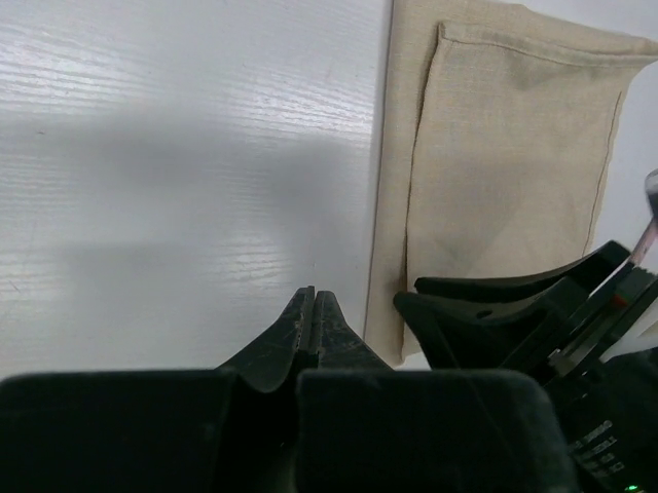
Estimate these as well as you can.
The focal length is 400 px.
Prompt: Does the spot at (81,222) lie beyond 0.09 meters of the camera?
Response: yes

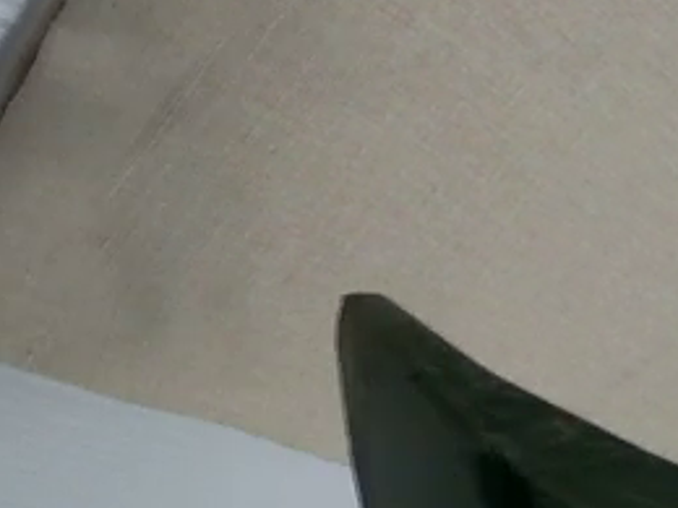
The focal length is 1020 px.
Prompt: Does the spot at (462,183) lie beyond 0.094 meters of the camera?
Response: yes

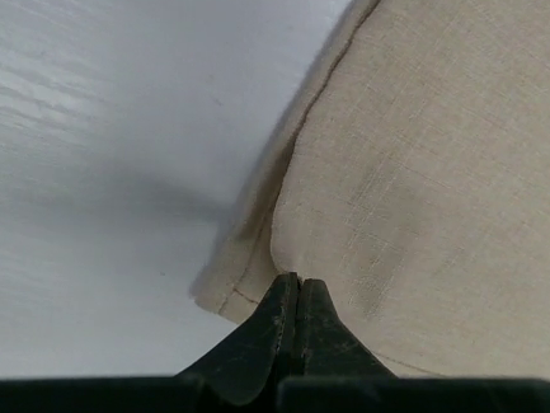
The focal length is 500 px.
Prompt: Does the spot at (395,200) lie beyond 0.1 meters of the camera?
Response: yes

